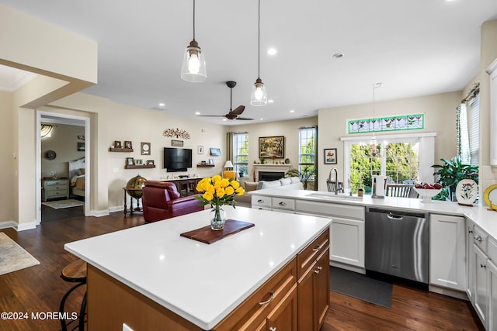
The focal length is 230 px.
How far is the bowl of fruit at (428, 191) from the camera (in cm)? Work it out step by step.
Edges: (414, 188), (442, 188)
Physical size ≈ 31.9 cm
Apparent size = 442 - 414 = 28 px
Distance = focal length * physical size / apparent size = 230 * 31.9 / 28 = 262.0 cm
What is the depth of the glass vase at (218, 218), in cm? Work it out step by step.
Edges: (218, 205), (216, 231)
Physical size ≈ 17.3 cm
Apparent size = sqrt((218 - 216)^2 + (231 - 205)^2) = 26 px
Distance = focal length * physical size / apparent size = 230 * 17.3 / 26 = 153.0 cm
